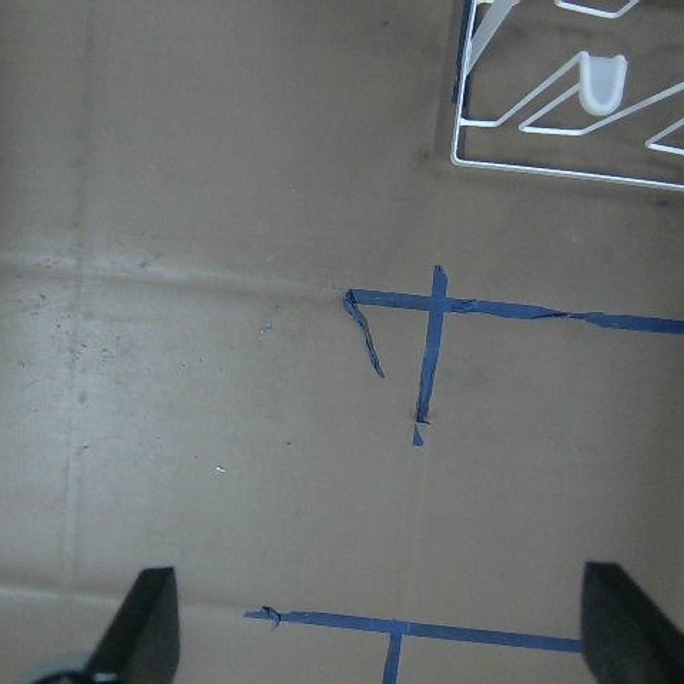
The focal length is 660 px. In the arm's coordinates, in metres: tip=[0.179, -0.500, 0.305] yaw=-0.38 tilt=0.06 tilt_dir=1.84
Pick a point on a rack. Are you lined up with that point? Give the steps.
Rack: pixel (610, 130)
Spot straight below the gripper: (359, 403)
Gap right in the picture ≈ 0.171 m
Gap up in the picture ≈ 0.184 m
Picture right, in the arm's axes = (cos(yaw), sin(yaw)) = (cos(-0.38), sin(-0.38)) = (0.929, -0.371)
Picture up, in the arm's axes = (-sin(yaw), cos(yaw)) = (0.371, 0.929)
Move = gap right × picture right + gap up × picture up = 0.171 × (0.929, -0.371) + 0.184 × (0.371, 0.929) = (0.227, 0.107) m
New position = tip + move = (0.179, -0.500) + (0.227, 0.107) = (0.406, -0.393) m
Length of the move = √(0.227² + 0.107²) = 0.251 m
Lined up (within 0.02 m)? 0.251 ≥ 0.02, so no
